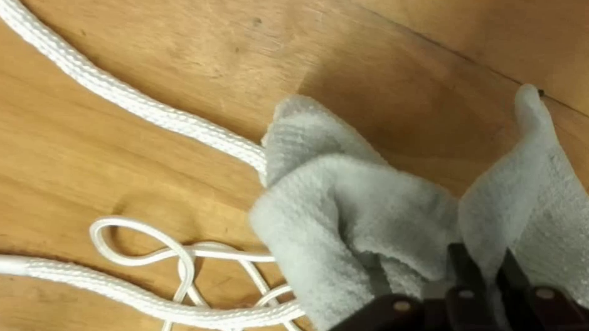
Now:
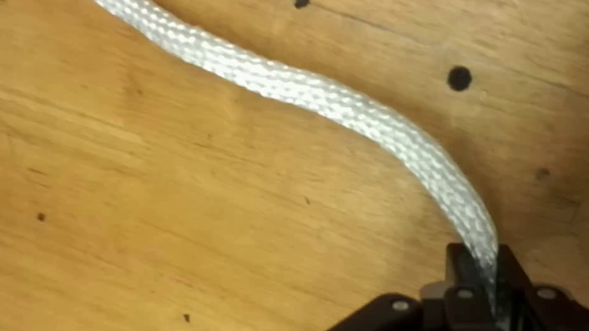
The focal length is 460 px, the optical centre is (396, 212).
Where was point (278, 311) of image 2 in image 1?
[68, 126]
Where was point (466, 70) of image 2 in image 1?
out of view
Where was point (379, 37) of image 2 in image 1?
out of view
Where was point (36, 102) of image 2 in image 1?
out of view
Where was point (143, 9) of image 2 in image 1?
out of view
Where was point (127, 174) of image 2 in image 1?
out of view
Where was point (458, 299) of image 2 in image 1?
on the gripper
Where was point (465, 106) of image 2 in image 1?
out of view
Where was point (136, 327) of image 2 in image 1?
out of view
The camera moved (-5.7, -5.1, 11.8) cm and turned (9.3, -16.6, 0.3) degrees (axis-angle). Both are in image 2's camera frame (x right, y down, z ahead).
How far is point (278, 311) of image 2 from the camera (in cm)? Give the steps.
In image 1: (68, 126)
Lens distortion: small
Corrected for the turn = (68, 126) rotated by (-9.3, 16.6, -0.3) degrees = (242, 210)
Disparity in y = 210 - 311 = -101 px
Pixels from centre = 210 - 212 = -2 px
Depth = (focal length × move down - pixels from centre × move ahead) / disparity = (460 × (-5.1) - (-2) × 11.8) / (-101) = (-2346 - (-23.6)) / (-101) = -2322.4 / (-101) = 23.0 cm
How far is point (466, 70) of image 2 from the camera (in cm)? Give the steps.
In image 1: out of view, so can't triangulate
Depth by eye ≈ 17.8 cm
